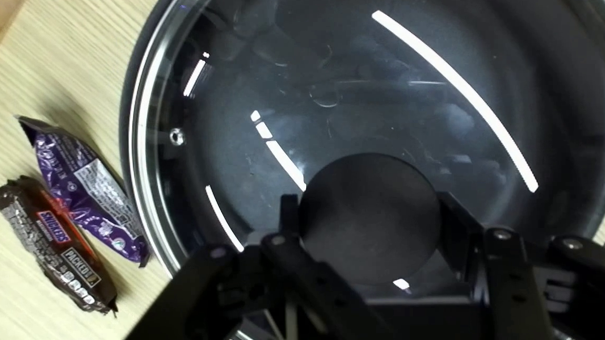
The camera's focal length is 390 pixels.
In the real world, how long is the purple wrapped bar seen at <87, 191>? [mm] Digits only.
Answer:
131
